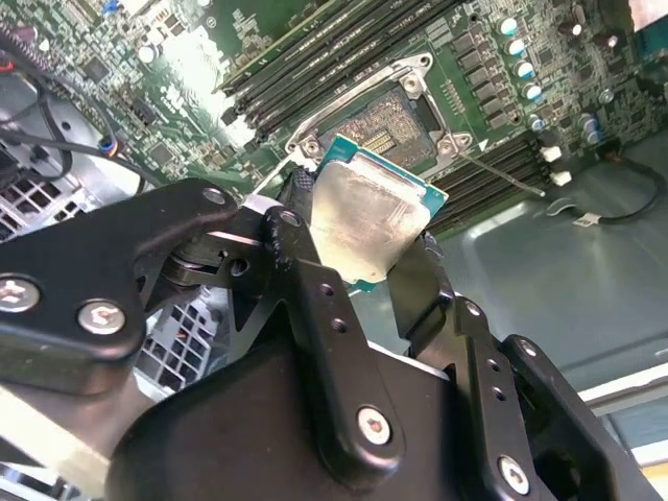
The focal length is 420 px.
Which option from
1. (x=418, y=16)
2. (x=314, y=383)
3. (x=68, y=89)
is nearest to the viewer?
(x=314, y=383)

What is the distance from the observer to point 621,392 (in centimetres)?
16.9

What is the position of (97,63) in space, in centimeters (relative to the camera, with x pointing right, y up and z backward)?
(-13.6, 10.7, -23.7)

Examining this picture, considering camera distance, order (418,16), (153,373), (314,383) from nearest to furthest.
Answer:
(314,383) → (418,16) → (153,373)

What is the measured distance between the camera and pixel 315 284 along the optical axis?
8.7cm

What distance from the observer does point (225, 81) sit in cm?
24.1

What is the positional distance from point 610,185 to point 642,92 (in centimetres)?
5.6

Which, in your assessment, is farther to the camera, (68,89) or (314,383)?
(68,89)

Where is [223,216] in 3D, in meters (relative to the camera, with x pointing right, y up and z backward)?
(-0.026, 0.008, -0.101)

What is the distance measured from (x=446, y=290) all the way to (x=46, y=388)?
0.102 m

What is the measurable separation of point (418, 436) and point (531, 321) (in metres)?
0.174

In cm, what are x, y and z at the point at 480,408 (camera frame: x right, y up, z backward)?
(2.8, -3.0, -7.8)

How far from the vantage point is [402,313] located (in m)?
0.138

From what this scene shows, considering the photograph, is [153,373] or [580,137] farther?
[153,373]

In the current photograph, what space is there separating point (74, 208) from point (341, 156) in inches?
9.73

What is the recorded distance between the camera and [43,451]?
5.6 cm

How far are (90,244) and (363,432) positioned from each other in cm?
5.6

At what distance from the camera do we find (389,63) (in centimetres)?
23.4

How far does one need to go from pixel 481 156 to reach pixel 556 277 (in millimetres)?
88

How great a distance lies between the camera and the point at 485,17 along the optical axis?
0.724 ft

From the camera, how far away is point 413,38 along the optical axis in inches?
8.93

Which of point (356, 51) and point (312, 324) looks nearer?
point (312, 324)

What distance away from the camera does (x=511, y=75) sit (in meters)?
0.238
